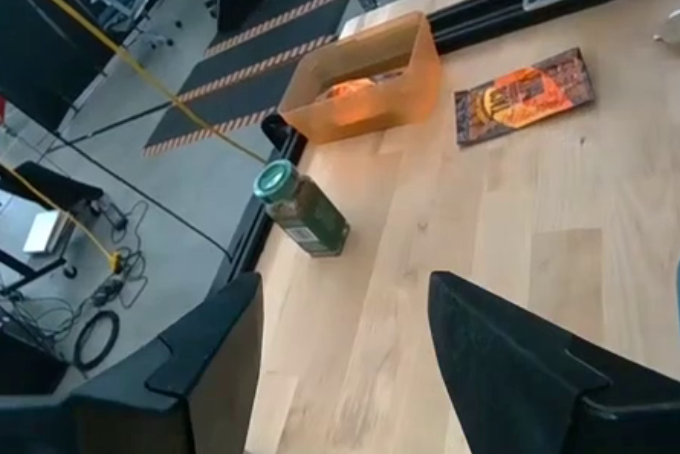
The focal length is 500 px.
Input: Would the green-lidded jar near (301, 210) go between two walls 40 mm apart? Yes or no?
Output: No
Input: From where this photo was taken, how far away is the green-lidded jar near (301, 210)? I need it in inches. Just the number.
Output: 18.4
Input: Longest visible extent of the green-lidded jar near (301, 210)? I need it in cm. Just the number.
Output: 11.2
